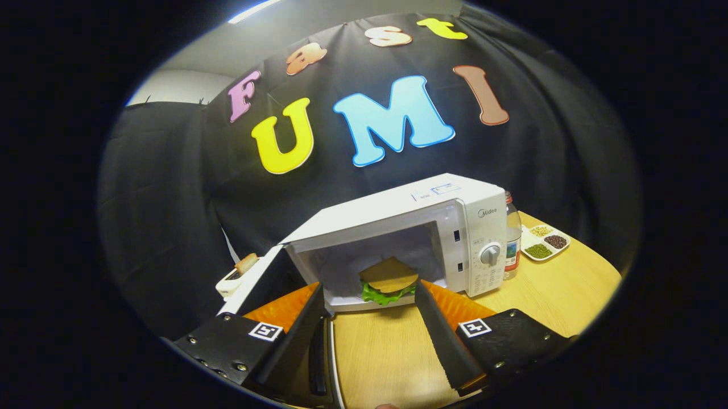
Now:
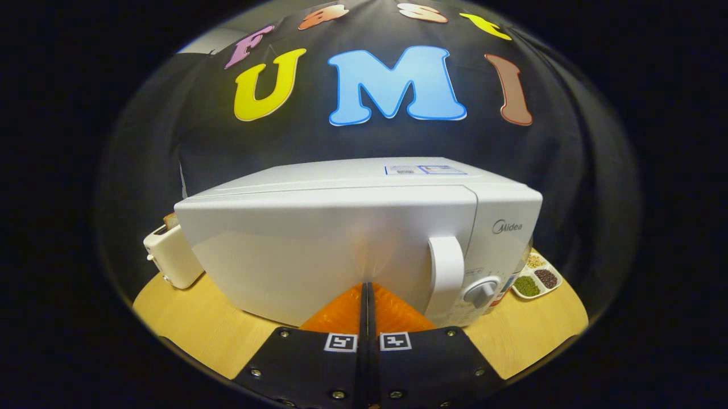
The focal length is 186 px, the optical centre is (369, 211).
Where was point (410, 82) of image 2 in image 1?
[406, 116]
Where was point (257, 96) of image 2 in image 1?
[282, 150]
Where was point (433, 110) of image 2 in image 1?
[430, 136]
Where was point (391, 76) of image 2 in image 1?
[389, 115]
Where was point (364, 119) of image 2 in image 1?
[380, 156]
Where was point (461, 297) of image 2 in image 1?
[482, 258]
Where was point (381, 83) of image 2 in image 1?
[384, 122]
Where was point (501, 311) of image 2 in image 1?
[522, 273]
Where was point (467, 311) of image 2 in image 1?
[492, 269]
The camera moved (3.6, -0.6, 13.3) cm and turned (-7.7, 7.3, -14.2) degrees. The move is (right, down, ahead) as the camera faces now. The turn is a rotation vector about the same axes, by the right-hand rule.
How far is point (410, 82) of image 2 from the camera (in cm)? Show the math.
In image 1: (406, 116)
Lens distortion: too large to triangulate
Depth by eye ~ 34.8 cm
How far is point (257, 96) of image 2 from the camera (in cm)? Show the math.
In image 1: (282, 150)
Lens distortion: too large to triangulate
Depth by eye ~ 40.6 cm
